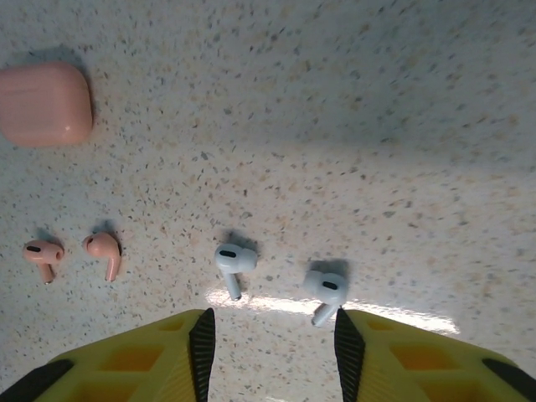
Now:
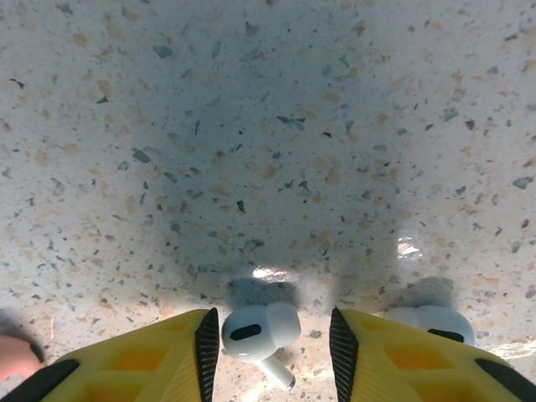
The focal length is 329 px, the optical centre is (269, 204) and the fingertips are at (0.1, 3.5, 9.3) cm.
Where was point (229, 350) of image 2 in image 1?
[215, 259]
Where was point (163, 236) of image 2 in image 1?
[203, 199]
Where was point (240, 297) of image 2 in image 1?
[233, 243]
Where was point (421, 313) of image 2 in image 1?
[326, 276]
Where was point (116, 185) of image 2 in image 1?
[189, 167]
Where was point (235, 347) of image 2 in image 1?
[219, 258]
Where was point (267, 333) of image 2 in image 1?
[238, 260]
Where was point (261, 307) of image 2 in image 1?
[240, 248]
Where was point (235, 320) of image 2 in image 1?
[225, 247]
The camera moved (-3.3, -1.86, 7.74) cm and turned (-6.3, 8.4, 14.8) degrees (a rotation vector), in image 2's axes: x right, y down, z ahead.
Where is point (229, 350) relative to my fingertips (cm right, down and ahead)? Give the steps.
Match in image 1: (215, 259)
Lens distortion: small
Without the rotation = (215, 259) rotated by (6.3, -8.4, -14.8) degrees = (177, 242)
Parallax in y = 242 - 350 = -108 px
Pixels from centre = 242 - 204 = 38 px
Depth = (focal length * move down - pixels from centre * move ahead) / parallax = (329 * (-1.86) - 38 * 7.74) / (-108) = (-611.94 - 294.12) / (-108) = -906.06 / (-108) = 8.4 cm
Right of the camera = (x - centre x) * depth / focal length = (229 - 269) * 8.4 / 329 = -1.0 cm
Down from the camera = (y - centre y) * depth / focal length = (350 - 204) * 8.4 / 329 = 3.7 cm
From the fingertips = (right, down, depth) - fingertips = (-1.0, 3.7, 8.4) - (0.1, 3.5, 9.3) = (-1.1, 0.2, -0.9) cm
Between the fingers? yes
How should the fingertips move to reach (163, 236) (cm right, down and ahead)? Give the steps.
Match in image 1: (203, 199)
Lens distortion: small
Without the rotation = (203, 199) rotated by (6.3, -8.4, -14.8) degrees = (147, 186)
Parallax in y = 186 - 236 = -50 px
Pixels from centre = 186 - 204 = -18 px
Depth = (focal length * move down - pixels from centre * move ahead) / parallax = (329 * (-1.86) - (-18) * 7.74) / (-50) = (-611.94 - (-139.32)) / (-50) = -472.62 / (-50) = 9.5 cm
Right of the camera = (x - centre x) * depth / focal length = (163 - 269) * 9.5 / 329 = -3.1 cm
Down from the camera = (y - centre y) * depth / focal length = (236 - 204) * 9.5 / 329 = 0.9 cm
From the fingertips = (right, down, depth) - fingertips = (-3.1, 0.9, 9.5) - (0.1, 3.5, 9.3) = (-3.2, -2.6, 0.2) cm
Between the fingers? no
